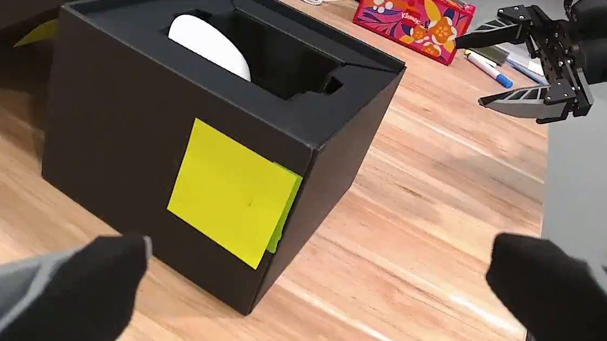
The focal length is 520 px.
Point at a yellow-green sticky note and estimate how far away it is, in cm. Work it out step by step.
Location: (230, 194)
Endpoints: (180, 167), (283, 225)
Size in the image = sqrt((283 - 180)^2 + (225 - 167)^2) = 118 px
True size: about 8.2 cm
Distance from the camera = focal length * true size / size in the image = 520 * 8.2 / 118 = 36.1 cm
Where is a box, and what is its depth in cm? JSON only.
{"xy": [397, 8], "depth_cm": 108.8}
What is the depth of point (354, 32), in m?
1.078
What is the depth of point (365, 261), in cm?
47.2
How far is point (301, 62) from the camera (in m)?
0.487
